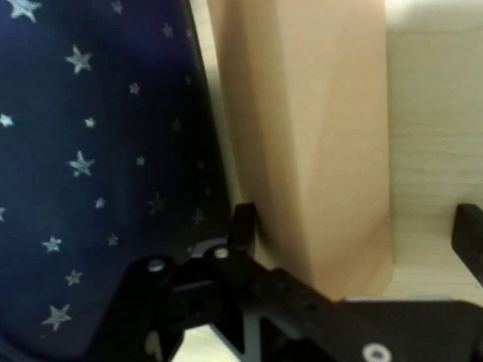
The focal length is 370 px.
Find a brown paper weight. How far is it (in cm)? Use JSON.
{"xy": [315, 126], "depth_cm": 11.9}
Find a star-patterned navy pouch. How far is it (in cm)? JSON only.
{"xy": [79, 151], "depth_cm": 12.2}
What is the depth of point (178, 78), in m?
0.153
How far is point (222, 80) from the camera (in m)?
0.144
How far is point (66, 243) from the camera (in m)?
0.121
